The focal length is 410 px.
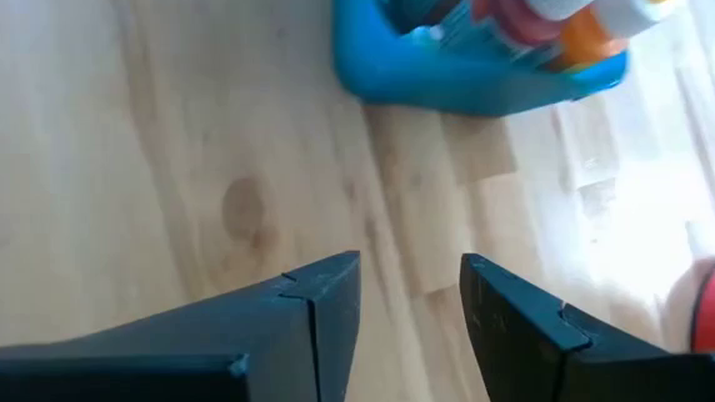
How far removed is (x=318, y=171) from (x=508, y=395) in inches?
5.17

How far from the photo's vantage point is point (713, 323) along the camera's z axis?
0.263 m

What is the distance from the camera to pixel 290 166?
0.184 m

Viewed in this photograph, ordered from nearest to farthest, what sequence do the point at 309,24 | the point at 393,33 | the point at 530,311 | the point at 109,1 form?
1. the point at 530,311
2. the point at 393,33
3. the point at 109,1
4. the point at 309,24

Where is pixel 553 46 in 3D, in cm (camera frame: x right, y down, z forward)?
(7.8, -6.1, 15.6)

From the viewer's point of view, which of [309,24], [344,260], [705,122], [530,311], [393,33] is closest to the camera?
[530,311]

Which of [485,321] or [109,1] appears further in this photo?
[109,1]

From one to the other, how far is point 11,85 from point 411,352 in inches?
7.64

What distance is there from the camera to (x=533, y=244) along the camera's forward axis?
22.9 centimetres

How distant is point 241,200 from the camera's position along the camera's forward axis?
0.573 ft

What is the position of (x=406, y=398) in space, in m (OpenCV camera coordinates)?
(0.024, 0.094, 0.191)

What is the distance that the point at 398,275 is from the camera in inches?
7.73

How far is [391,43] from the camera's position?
0.469 ft

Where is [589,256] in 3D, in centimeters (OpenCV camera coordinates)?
(14.4, 3.5, 24.4)

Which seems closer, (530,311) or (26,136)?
(530,311)

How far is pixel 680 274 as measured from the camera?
0.903ft

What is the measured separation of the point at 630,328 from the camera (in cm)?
25.1

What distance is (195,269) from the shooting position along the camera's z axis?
0.165 m

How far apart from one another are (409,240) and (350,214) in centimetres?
3.3

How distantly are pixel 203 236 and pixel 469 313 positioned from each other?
0.378ft

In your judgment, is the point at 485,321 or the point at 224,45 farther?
the point at 224,45

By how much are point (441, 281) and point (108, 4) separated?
7.49 inches

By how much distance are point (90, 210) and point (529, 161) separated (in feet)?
0.715
